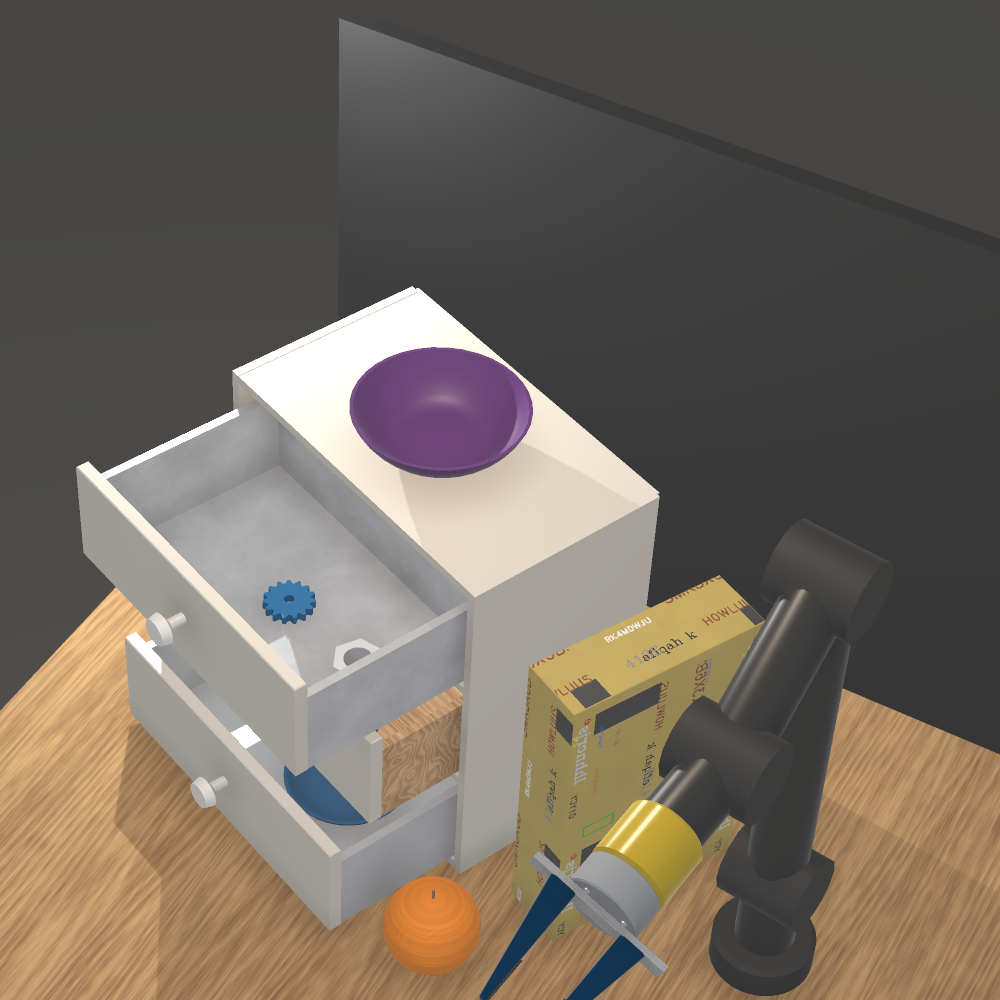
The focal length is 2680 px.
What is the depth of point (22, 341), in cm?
397.1
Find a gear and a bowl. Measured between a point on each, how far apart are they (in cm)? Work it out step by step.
Gear: pixel (292, 609), depth ≈ 222.3 cm
Bowl: pixel (440, 411), depth ≈ 224.8 cm
Difference in the image plane ≈ 20.5 cm
Depth difference = 224.8 - 222.3 = 2.5 cm
Straight-line distance = √(difference in the image plane² + depth difference²) = √(20.5² + 2.5²) = 20.7 cm
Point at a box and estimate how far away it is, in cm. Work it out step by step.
Location: (617, 725)
Opposite edges: (518, 804), (729, 585)
Size in the image = √((729 - 518)² + (804 - 585)²) = 304 px
True size ≈ 25.5 cm
Depth = focal length · true size / size in the image = 2680 · 25.5 / 304 = 224.8 cm
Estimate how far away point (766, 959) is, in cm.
224.6
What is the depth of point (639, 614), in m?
2.172
